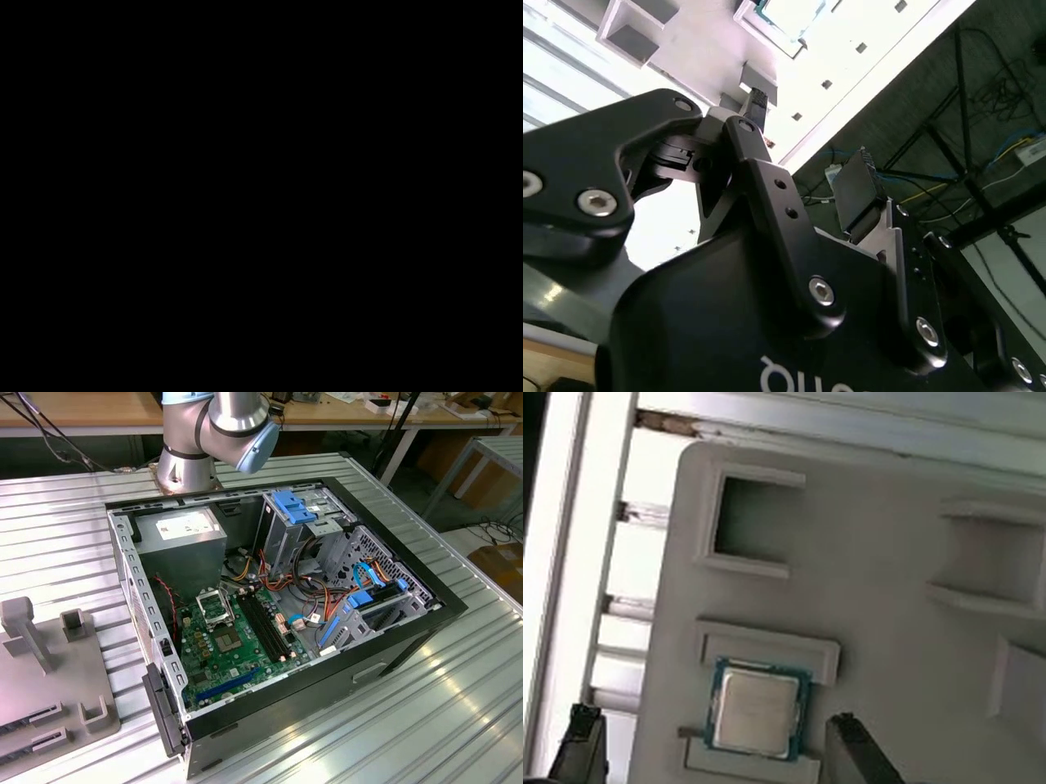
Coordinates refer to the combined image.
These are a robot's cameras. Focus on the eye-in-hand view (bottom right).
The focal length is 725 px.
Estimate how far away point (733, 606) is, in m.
0.298
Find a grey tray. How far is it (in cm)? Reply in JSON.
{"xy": [890, 644], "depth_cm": 29.5}
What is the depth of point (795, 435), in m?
0.303
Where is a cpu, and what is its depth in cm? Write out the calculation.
Location: (757, 710)
Endpoints: (711, 701), (804, 718)
Size in the image = √((804 - 711)² + (718 - 701)²) = 95 px
True size ≈ 3.7 cm
Depth = focal length · true size / size in the image = 725 · 3.7 / 95 = 28.2 cm
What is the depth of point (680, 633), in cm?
29.8
